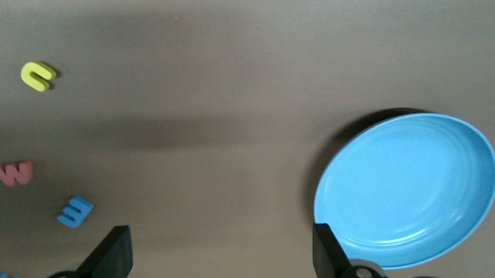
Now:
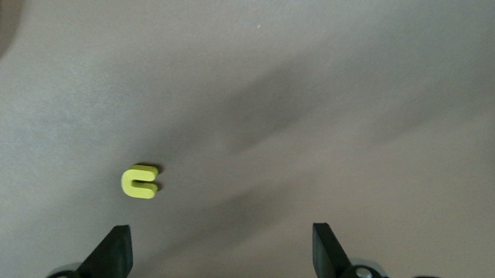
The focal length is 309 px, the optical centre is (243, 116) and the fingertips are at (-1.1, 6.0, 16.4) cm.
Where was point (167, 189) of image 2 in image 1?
[56, 91]
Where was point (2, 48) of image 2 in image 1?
out of view
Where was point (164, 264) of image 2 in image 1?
[24, 145]
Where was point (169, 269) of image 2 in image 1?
[26, 150]
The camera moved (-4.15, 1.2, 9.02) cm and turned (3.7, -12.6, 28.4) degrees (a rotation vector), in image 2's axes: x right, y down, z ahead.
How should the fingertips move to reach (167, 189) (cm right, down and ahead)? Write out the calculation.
In image 1: (56, 91)
Lens distortion: small, but the parallax is too slight for a reliable depth
Estimated depth ≈ 23.4 cm
Right of the camera = (x - centre x) * depth / focal length = (167 - 243) * 23.4 / 309 = -5.8 cm
Down from the camera = (y - centre y) * depth / focal length = (189 - 116) * 23.4 / 309 = 5.5 cm
Offset = (right, down, depth) - fingertips = (-5.8, 5.5, 23.4) - (-1.1, 6.0, 16.4) = (-4.7, -0.5, 7.0) cm
Between the fingers? no
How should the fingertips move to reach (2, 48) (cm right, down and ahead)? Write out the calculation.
In image 1: out of view, so can't triangulate
Estimated depth ≈ 20.4 cm
Right of the camera ≈ -16.1 cm
Down from the camera ≈ -4.5 cm
Offset = (right, down, depth) - fingertips = (-16.1, -4.5, 20.4) - (-1.1, 6.0, 16.4) = (-15.0, -10.5, 4.0) cm
Between the fingers? no
